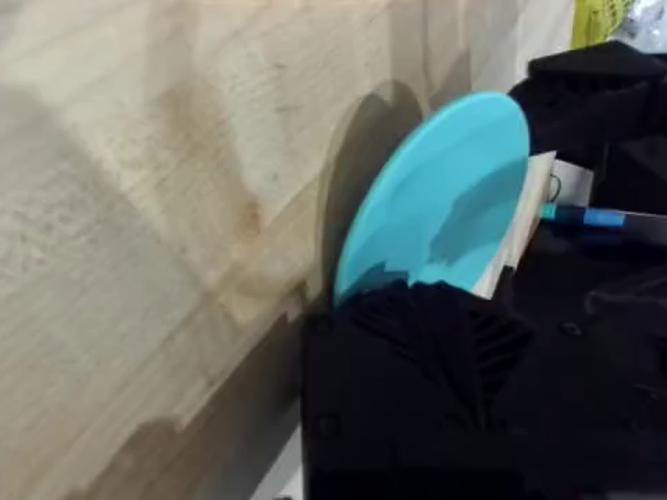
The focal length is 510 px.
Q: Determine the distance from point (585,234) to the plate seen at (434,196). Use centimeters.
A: 223.1
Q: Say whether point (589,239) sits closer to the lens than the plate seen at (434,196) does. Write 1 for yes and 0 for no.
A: 0
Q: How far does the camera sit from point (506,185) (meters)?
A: 0.210
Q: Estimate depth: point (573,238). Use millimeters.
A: 2179
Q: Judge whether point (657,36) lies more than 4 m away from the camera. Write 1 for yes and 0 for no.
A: 0
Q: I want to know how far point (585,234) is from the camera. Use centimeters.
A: 218.6
